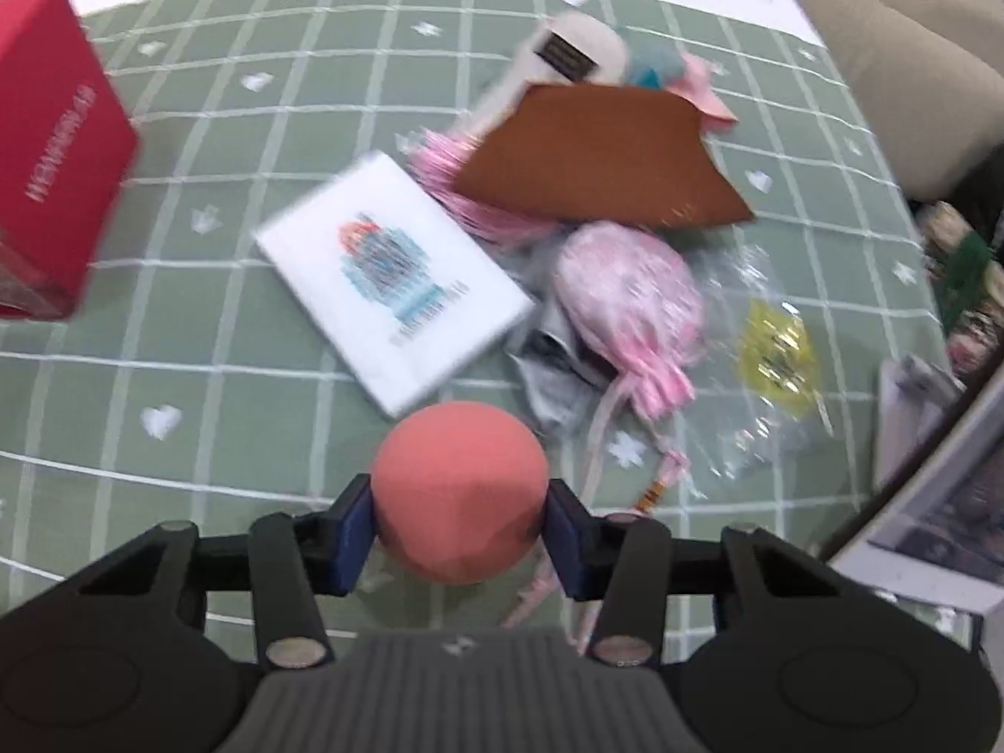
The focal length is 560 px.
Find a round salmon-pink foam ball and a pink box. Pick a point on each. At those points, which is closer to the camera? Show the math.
Round salmon-pink foam ball: at (459, 477), depth: about 12.5 cm
Pink box: at (4, 135), depth: about 15.0 cm
Compare the depths: 12.5 < 15.0
Closer: round salmon-pink foam ball
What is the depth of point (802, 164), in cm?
27.4
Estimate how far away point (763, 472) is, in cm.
21.0
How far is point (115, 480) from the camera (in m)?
0.197
